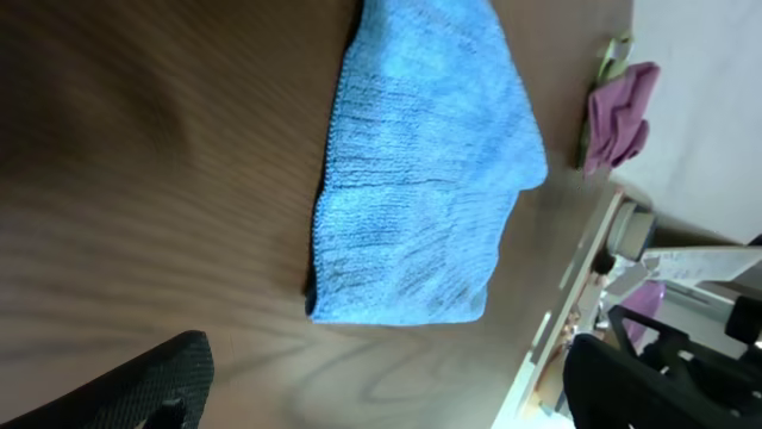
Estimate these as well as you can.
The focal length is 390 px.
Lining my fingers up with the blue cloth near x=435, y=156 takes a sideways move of 0.04 metres to the right.
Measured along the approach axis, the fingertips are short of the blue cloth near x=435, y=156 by 0.19 metres.
